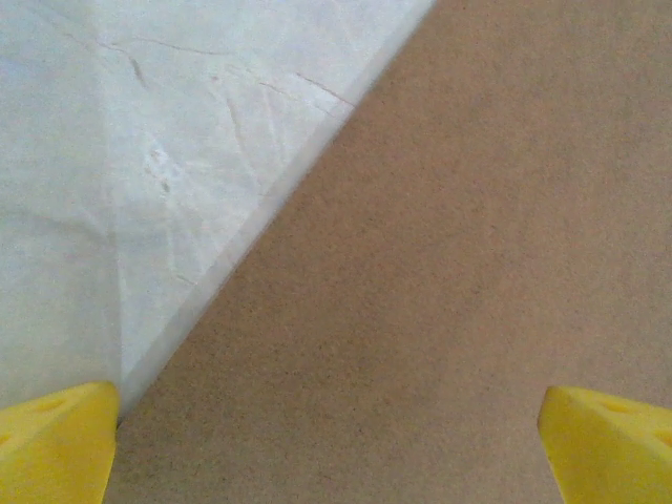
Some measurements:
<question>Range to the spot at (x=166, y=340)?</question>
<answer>About 9.7cm from the camera.</answer>
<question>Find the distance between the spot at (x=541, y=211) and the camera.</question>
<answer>Close to 15.4cm.</answer>
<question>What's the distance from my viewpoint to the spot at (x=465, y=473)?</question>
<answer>14.3cm.</answer>
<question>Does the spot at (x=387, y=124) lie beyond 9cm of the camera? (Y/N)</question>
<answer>Y</answer>
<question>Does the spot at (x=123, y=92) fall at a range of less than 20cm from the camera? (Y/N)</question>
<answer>Y</answer>
